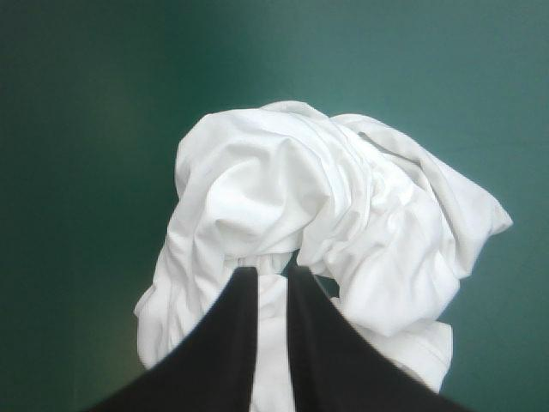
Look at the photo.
Depth of point (349, 215) from the viewer? Roughly is fine. Say it as you would aloud.

fourteen inches

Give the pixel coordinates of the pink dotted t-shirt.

not in this picture

Point to the T-shirt.

(343, 215)

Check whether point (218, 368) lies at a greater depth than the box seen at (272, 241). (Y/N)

can't see any box

If you stretched a string from point (349, 188) straight to point (253, 188), how long would it be? Roughly is fine. Say it as you would aloud.

three inches

